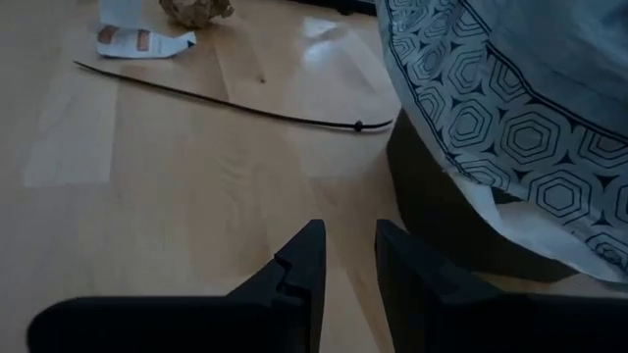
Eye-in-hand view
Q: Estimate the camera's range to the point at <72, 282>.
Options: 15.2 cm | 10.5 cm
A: 15.2 cm
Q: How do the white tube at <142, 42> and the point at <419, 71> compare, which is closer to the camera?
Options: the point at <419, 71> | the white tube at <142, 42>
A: the point at <419, 71>
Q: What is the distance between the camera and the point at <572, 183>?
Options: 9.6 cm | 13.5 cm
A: 9.6 cm
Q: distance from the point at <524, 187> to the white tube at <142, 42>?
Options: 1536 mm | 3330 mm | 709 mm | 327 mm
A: 327 mm
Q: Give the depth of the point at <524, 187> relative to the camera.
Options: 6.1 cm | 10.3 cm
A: 10.3 cm
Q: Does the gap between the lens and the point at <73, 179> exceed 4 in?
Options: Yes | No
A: Yes
